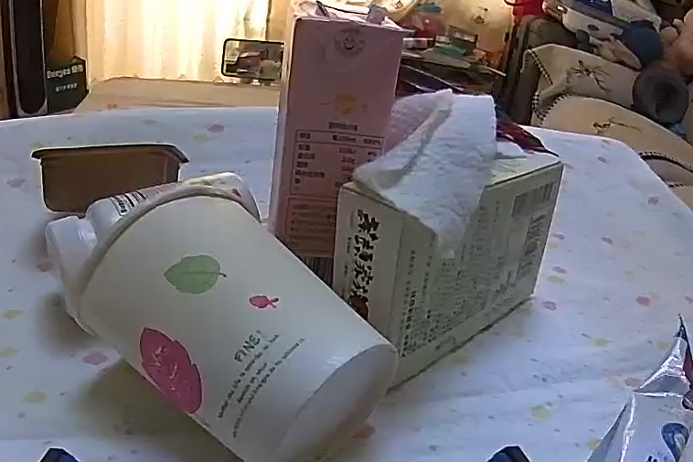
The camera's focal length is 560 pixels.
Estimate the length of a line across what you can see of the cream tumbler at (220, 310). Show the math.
True size ≈ 5.8 cm
Edge pixels: (146, 379), (288, 249)
Size in the image = √((288 − 146)² + (379 − 249)²) = 193 px
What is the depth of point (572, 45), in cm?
184.6
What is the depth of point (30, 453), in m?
0.167
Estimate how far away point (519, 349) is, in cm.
22.9
